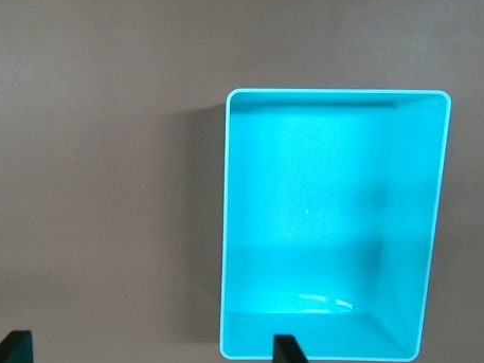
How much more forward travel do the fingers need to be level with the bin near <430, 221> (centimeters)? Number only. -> 29.5
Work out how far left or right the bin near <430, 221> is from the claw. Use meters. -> right: 0.293
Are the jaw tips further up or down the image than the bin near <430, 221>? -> down
